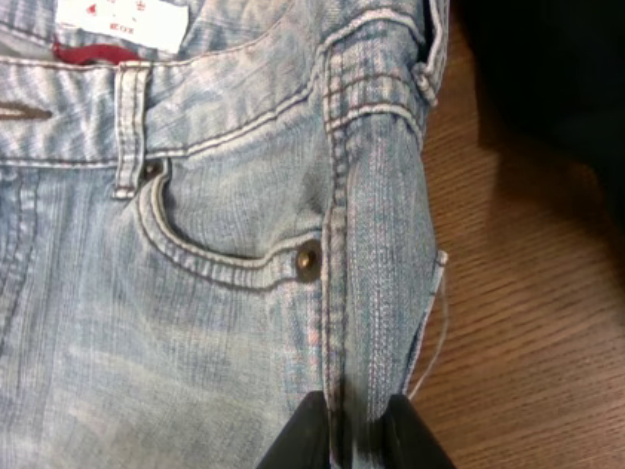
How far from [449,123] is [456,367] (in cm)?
9.5

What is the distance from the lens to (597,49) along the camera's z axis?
0.14m

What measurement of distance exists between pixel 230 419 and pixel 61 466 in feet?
0.27

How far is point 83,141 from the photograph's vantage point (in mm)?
197

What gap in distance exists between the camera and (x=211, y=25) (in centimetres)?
19.2

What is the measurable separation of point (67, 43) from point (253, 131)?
0.09 meters

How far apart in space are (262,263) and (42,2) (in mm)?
139

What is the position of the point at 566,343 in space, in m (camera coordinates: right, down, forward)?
(0.098, 0.042, 0.175)

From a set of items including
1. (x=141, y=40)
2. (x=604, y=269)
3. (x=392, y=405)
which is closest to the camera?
(x=392, y=405)

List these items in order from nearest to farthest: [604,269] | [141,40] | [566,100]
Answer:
[566,100] → [604,269] → [141,40]

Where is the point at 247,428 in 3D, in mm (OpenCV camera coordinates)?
(-24, 74, 187)

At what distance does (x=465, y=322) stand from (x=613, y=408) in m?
0.07

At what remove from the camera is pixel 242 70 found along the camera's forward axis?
0.18 metres

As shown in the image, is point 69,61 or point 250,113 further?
point 69,61

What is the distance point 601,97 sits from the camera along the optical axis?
137 millimetres

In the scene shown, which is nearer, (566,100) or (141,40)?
(566,100)

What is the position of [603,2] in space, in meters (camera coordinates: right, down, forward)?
(0.087, -0.069, 0.134)

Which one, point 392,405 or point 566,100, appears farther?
point 566,100

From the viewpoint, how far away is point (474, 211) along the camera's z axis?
0.18 metres

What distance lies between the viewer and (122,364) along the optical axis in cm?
20.4

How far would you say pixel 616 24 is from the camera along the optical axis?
0.13m

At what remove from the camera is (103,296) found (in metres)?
0.20

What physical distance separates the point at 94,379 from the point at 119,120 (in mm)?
106
